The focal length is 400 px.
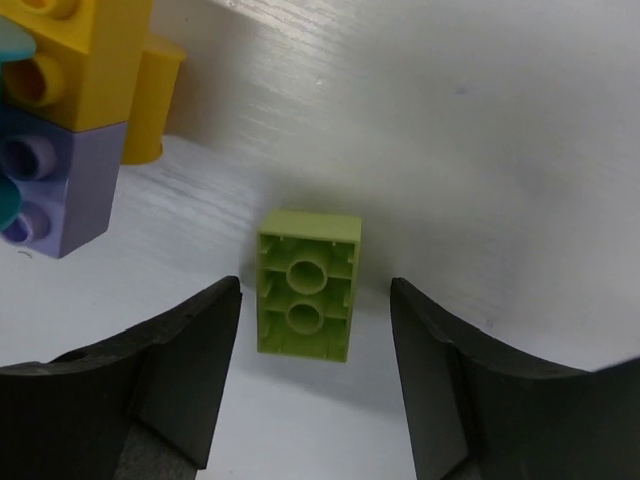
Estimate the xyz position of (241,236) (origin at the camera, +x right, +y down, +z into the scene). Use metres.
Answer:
(-0.029, -0.001, 0.149)

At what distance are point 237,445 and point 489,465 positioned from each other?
0.16 meters

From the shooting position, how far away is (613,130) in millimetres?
118

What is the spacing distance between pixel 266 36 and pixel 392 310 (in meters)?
0.10

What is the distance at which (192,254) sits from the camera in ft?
0.51

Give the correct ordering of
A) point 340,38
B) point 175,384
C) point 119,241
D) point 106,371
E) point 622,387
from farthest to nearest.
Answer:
point 119,241 → point 340,38 → point 175,384 → point 106,371 → point 622,387

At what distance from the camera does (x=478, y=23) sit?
4.38 inches

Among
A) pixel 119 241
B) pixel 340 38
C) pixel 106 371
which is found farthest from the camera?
pixel 119 241

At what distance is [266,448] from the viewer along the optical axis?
0.637ft

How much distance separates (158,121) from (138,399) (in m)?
0.07

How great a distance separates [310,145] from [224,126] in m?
0.03

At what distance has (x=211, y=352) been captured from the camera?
0.12m

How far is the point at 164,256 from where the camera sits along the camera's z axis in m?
0.16

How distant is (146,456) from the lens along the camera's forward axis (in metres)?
0.08

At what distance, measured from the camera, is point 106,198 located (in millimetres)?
101

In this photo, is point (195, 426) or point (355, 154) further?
point (355, 154)

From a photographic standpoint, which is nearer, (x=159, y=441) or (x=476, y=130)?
(x=159, y=441)

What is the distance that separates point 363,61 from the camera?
0.391ft

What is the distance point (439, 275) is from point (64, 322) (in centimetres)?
16.1

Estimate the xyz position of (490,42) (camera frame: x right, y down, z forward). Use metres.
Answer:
(0.050, -0.057, 0.113)

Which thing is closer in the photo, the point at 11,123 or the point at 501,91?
the point at 11,123

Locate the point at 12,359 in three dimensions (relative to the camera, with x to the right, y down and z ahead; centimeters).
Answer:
(-14.5, 5.6, 19.1)

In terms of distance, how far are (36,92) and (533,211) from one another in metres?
0.14
